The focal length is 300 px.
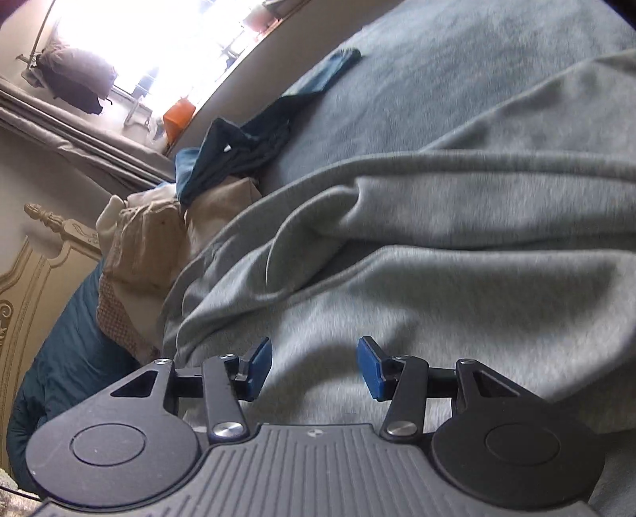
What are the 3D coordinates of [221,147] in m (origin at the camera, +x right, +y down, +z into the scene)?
(-0.197, -0.260, 0.554)

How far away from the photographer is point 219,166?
54.5cm

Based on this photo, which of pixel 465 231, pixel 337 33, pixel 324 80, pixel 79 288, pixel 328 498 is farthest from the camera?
pixel 337 33

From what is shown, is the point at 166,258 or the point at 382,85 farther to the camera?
the point at 166,258

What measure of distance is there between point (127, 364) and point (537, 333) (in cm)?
95.3

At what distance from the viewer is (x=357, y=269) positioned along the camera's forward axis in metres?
0.28

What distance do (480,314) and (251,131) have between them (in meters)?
0.57

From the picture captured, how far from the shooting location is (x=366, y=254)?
290 millimetres

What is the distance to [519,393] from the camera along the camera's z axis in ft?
0.22

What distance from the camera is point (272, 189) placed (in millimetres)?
509

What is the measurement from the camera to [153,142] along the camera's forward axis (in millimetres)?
1608

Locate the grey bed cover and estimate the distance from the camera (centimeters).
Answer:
(457, 60), 29.8 centimeters

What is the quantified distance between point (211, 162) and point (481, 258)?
531 millimetres

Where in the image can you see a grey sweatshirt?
(437, 278)

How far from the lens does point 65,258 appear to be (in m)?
1.15

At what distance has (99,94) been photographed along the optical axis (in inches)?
51.97

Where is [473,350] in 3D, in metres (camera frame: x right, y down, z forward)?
(0.112, 0.056, 0.185)

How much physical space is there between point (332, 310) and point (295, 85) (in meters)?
0.68

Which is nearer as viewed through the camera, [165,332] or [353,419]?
[353,419]
